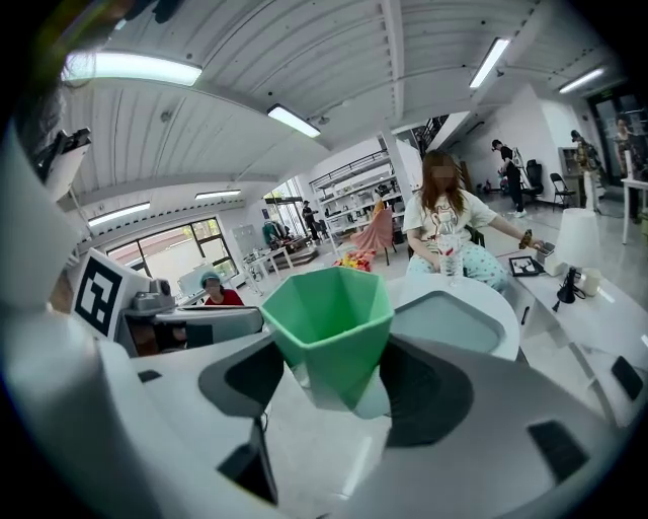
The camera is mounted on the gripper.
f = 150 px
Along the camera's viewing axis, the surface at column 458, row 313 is twenty-nine centimetres out.
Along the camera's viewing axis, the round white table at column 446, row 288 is thirty-nine centimetres out.
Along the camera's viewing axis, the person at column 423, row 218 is eighty-three centimetres out.
